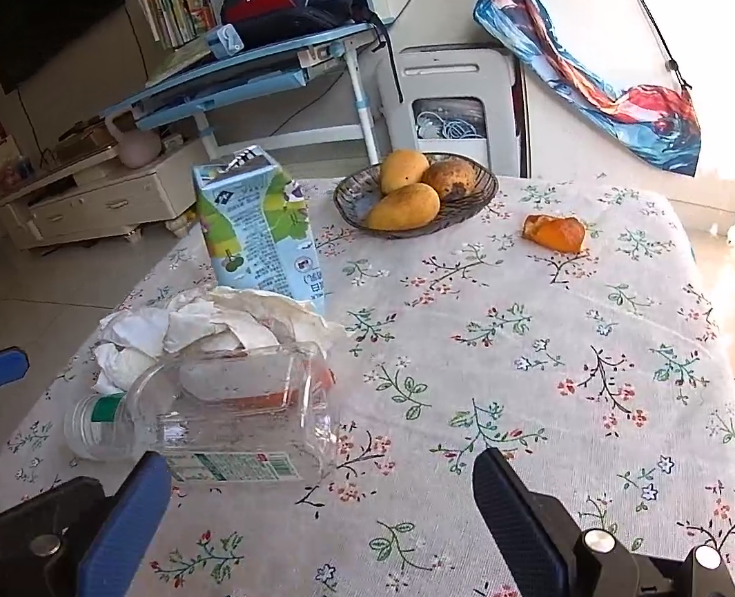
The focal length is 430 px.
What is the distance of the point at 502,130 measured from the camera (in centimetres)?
103.1

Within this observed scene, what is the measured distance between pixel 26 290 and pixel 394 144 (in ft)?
6.043

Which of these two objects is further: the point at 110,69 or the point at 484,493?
the point at 110,69

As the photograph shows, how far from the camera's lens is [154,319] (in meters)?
0.241

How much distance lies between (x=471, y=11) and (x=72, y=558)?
136.7 centimetres

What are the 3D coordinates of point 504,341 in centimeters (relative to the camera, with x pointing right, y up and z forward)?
(8.2, -2.4, 24.4)

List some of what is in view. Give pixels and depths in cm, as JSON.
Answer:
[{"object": "table", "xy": [598, 457], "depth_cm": 17.2}, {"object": "juice carton", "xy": [259, 226], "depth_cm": 23.4}, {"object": "dark ribbed bowl", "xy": [349, 206], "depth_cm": 38.8}]

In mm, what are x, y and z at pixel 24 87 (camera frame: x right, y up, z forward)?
(-1896, 1311, 1619)

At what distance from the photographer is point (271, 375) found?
185 mm

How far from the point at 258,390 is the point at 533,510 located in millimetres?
132

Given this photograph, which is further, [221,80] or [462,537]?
[221,80]

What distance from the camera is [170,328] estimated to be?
0.635ft

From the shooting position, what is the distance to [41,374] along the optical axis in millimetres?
1052

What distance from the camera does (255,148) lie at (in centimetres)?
23.1

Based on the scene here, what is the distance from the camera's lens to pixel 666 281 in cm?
25.0

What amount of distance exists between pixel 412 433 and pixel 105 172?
171.0 centimetres

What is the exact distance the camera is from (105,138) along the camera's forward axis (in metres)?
1.324

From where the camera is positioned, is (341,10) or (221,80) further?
(221,80)
